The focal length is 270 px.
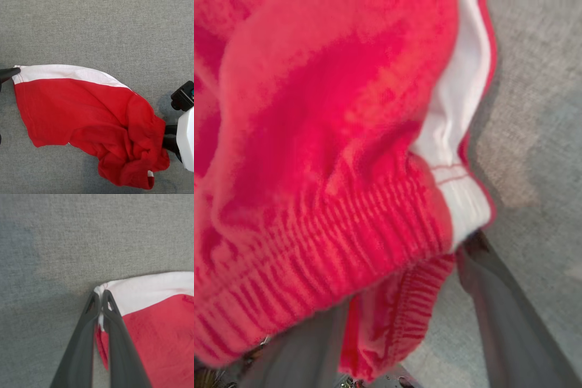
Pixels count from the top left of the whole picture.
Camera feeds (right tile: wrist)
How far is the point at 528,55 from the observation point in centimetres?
7.0

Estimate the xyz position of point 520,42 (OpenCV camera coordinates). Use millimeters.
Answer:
(36, -42, 70)

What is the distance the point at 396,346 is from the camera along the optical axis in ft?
0.340

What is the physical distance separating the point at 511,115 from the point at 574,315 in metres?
0.065

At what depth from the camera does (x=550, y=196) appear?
0.246 feet

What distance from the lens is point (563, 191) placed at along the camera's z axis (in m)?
0.073

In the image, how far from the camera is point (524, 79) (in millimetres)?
72

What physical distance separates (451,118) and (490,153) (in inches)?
0.68

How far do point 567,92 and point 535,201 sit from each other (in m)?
0.031

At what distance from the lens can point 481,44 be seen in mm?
71

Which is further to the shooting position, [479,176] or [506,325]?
[479,176]

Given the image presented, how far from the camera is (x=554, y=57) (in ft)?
0.218

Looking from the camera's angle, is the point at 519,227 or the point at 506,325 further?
the point at 519,227

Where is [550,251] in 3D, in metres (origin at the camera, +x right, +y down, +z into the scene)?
(0.050, 0.018, 0.079)

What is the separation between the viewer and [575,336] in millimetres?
81

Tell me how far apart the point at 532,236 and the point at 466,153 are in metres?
0.033
